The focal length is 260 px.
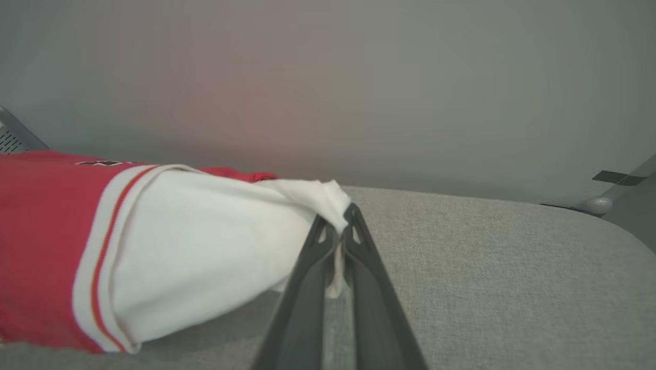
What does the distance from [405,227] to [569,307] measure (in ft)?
0.415

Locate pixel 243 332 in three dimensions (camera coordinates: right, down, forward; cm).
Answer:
(-5.1, 9.0, 15.6)

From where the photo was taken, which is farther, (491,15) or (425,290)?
(491,15)

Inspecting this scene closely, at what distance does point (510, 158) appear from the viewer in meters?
0.361

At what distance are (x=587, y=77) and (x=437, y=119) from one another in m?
0.153

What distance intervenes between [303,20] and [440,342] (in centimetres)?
30.3

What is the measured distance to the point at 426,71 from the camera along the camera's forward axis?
0.284 metres

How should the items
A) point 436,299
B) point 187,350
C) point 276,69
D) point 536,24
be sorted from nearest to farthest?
point 187,350
point 436,299
point 536,24
point 276,69

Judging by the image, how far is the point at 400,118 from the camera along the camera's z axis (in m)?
0.337

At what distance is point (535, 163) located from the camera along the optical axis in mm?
361

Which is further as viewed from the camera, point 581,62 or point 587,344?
point 581,62

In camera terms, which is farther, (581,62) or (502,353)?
(581,62)

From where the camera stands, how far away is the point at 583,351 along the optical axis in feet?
0.513

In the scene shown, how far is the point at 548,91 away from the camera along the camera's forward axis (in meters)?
0.275

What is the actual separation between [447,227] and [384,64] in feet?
0.616

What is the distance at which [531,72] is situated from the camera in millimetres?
263

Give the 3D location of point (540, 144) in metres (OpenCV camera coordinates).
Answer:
(0.281, -0.054, 0.331)

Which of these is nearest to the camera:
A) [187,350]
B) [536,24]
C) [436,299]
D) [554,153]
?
[187,350]

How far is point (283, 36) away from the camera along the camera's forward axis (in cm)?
27.8

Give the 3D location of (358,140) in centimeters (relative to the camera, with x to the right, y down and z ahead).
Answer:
(4.5, -6.4, 37.6)

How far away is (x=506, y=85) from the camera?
0.279 metres

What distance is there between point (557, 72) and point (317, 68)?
0.256 metres

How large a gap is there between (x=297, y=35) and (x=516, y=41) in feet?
0.723
